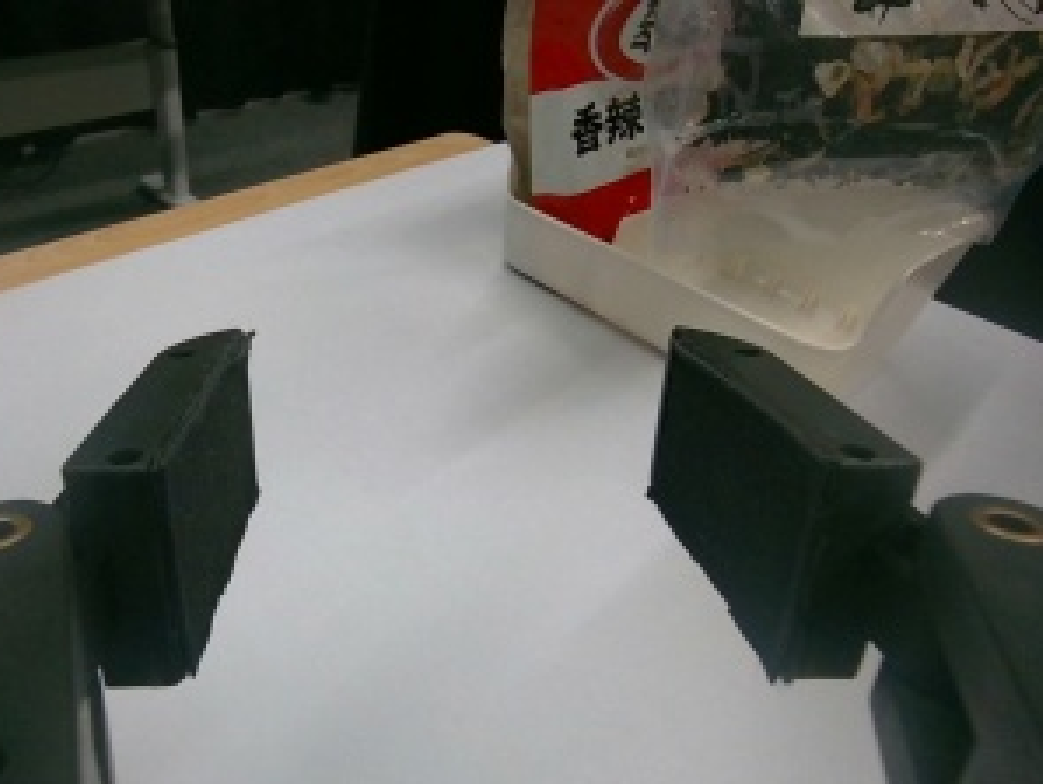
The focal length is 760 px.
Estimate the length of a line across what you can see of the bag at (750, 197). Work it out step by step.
True size ≈ 24.2 cm
Endpoints: (512, 197), (1016, 197)
Size in pixels = 1016 - 512 = 504 px
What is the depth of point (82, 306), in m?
0.419
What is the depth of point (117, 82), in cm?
171.8
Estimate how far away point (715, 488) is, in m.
0.096
